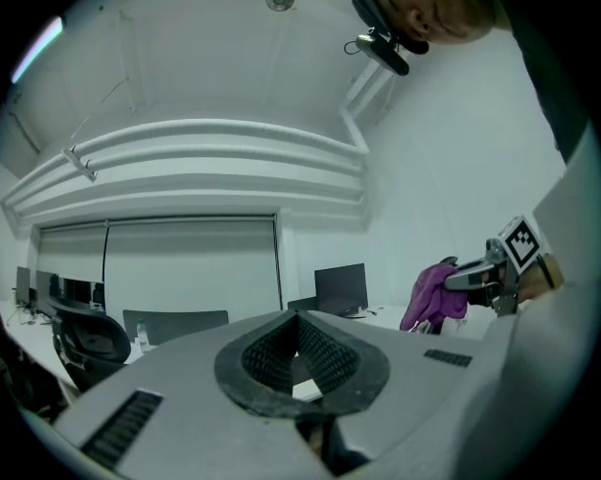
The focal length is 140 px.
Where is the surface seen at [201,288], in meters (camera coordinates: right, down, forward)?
(-0.814, 0.408, 1.012)

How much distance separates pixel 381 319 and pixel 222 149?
65.11 inches

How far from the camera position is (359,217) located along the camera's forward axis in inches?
63.43

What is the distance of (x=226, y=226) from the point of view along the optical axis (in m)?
1.210

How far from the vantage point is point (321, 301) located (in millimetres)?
917

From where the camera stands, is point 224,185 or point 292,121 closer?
point 224,185

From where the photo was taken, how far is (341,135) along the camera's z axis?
65.94 inches

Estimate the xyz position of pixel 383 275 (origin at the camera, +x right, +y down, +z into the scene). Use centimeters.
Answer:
(89.5, 38.0, 140.8)

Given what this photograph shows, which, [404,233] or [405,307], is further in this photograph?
[404,233]

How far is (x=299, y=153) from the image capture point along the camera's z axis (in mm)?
981

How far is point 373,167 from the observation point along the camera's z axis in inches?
60.18

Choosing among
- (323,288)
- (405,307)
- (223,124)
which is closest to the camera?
(223,124)

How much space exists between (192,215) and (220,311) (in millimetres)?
874

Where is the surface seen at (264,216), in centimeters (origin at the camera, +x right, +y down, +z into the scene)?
(-34.9, -23.1, 134.2)

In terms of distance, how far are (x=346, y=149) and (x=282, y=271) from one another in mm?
1097

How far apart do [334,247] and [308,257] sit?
0.970 feet

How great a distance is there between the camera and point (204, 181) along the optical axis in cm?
101.5

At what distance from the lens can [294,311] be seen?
0.332 ft

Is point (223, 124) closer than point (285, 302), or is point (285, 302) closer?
point (223, 124)

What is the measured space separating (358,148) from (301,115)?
1.160 m

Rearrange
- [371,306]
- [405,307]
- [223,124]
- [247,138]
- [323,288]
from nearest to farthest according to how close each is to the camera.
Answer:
1. [223,124]
2. [323,288]
3. [405,307]
4. [247,138]
5. [371,306]

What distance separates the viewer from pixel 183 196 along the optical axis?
92.7 centimetres

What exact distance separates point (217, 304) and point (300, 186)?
50.91 inches
